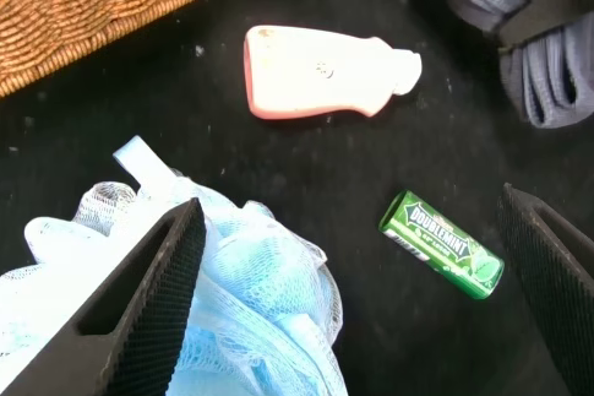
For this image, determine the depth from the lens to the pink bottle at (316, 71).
I'd estimate 0.231 meters.
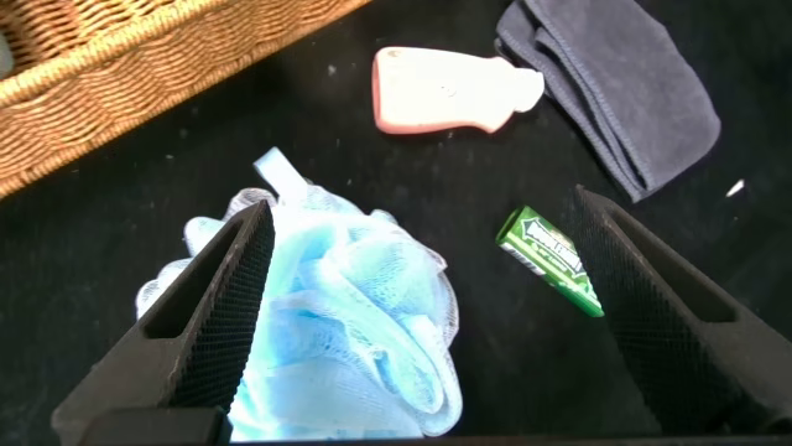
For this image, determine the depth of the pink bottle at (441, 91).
I'd estimate 0.247 meters.
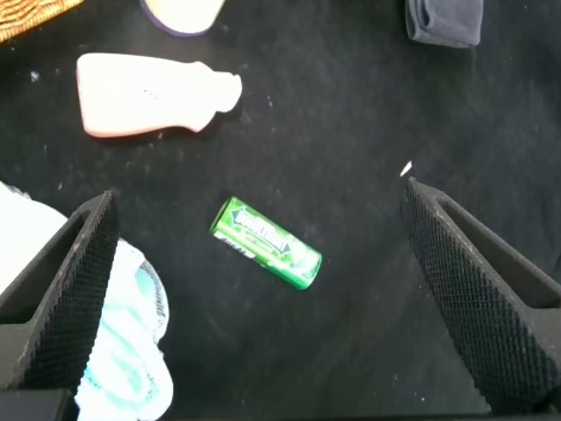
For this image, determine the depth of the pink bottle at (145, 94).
I'd estimate 0.250 meters.
